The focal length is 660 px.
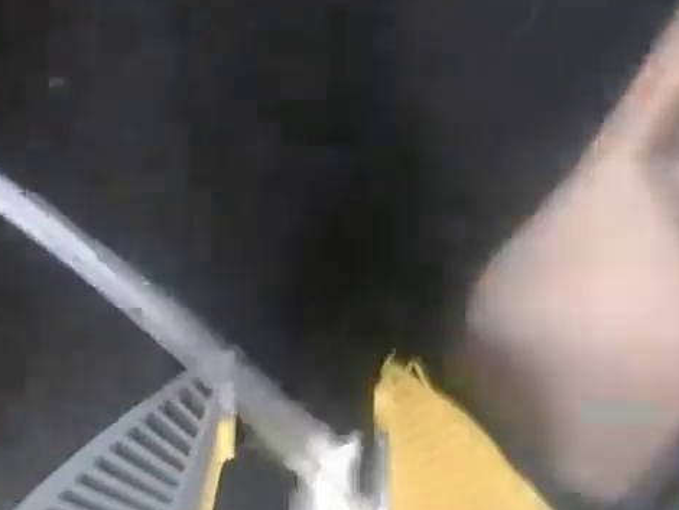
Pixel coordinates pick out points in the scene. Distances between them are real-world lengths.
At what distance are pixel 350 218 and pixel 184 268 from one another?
1.45 inches

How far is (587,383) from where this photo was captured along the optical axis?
160 mm

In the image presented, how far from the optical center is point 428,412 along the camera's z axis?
0.12 meters

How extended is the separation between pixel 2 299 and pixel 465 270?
101 millimetres

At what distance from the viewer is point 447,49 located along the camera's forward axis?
121 millimetres

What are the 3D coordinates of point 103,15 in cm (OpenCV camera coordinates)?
(-4.2, -4.2, 11.6)

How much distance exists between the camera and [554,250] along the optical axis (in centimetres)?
14.3

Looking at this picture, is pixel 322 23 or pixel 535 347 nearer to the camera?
pixel 322 23

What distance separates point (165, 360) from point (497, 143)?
0.09 m

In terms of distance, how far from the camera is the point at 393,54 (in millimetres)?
121

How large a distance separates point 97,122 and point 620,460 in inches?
5.85

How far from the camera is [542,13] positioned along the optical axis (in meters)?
0.12

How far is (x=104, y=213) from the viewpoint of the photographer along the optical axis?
13.2cm

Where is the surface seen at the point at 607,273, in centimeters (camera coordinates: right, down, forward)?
(5.8, 0.4, 14.7)

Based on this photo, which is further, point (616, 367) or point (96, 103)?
point (616, 367)

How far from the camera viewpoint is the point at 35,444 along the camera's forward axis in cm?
15.9

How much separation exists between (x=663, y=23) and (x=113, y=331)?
0.414 ft

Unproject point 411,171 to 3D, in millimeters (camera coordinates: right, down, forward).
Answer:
(14, -17, 131)

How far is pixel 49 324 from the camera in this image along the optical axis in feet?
0.47

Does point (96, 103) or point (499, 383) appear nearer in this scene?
point (96, 103)

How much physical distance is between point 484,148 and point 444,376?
5.6 cm
